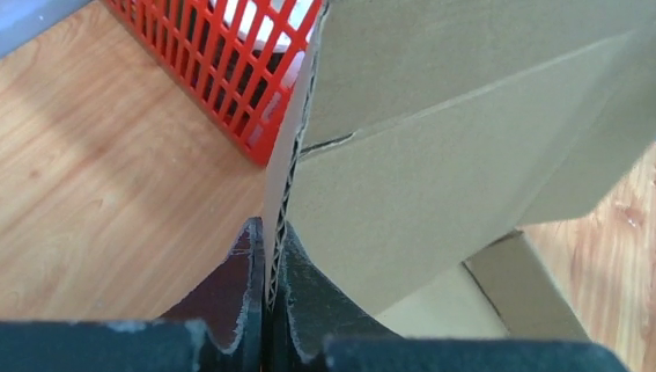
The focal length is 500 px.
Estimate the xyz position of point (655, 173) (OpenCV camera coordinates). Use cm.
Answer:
(41.1, -1.7, 67.5)

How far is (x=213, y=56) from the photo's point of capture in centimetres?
37.8

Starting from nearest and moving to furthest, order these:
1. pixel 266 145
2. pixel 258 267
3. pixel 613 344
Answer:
pixel 258 267
pixel 266 145
pixel 613 344

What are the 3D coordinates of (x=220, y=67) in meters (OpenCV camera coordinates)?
(-0.083, -0.091, 0.377)

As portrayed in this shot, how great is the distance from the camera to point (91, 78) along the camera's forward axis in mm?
413

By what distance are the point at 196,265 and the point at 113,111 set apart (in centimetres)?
15.2

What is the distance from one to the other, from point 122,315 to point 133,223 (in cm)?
7.1

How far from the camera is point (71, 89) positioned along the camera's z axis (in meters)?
0.401

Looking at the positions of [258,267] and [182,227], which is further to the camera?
[182,227]

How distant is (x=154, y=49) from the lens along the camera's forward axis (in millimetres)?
431

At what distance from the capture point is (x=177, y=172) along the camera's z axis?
407 mm

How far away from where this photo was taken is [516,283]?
0.433 meters

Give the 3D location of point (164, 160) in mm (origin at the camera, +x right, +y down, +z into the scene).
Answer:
(-137, -21, 407)

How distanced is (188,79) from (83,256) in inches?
6.77

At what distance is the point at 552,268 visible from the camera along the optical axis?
526 millimetres

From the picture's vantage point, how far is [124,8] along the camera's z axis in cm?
43.4

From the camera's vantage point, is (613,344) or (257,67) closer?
(257,67)

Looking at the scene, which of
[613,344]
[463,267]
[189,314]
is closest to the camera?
[189,314]

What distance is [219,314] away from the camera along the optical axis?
80 millimetres

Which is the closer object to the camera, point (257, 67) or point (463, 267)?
point (257, 67)

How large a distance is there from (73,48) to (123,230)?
0.180 m

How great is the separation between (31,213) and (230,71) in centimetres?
18.2

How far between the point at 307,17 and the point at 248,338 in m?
0.244
